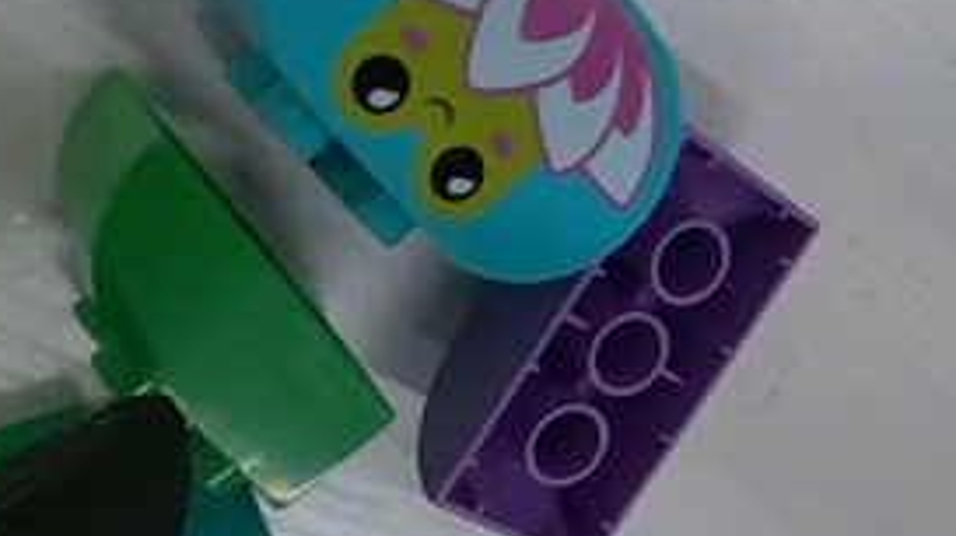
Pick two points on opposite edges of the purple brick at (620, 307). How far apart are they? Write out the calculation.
Real size ~ 6.3 cm
Edges: (477, 520), (724, 154)
Size in the image = sqrt((724 - 477)**2 + (520 - 154)**2) = 442 px
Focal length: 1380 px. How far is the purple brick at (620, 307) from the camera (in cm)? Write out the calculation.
Depth = focal length * real size / size in the image = 1380 * 6.3 / 442 = 19.7 cm
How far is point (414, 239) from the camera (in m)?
0.200
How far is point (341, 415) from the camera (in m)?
0.174
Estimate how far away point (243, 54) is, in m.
0.170
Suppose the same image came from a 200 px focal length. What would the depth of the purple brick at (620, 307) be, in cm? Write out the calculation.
Depth = focal length * real size / size in the image = 200 * 6.3 / 442 = 2.9 cm
